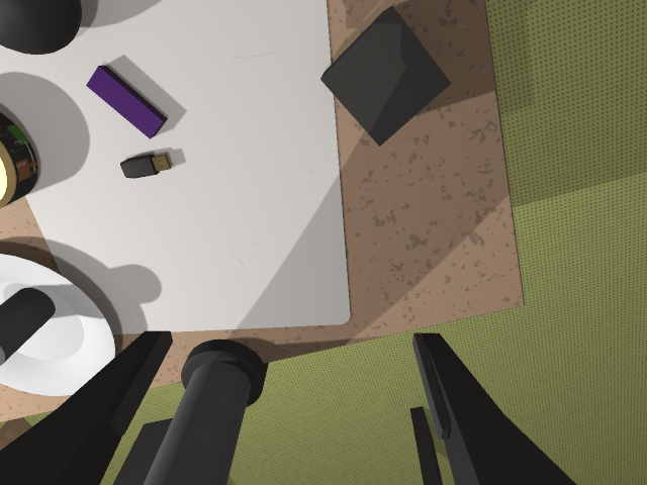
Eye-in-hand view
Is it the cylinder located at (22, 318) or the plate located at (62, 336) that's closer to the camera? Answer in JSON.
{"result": "cylinder"}
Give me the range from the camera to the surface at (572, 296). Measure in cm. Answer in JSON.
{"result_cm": 146.6}
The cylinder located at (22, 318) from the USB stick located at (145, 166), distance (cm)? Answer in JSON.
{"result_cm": 19.5}
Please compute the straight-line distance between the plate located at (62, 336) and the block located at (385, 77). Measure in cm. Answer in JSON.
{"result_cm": 42.4}
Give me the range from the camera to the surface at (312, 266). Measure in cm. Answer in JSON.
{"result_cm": 38.0}
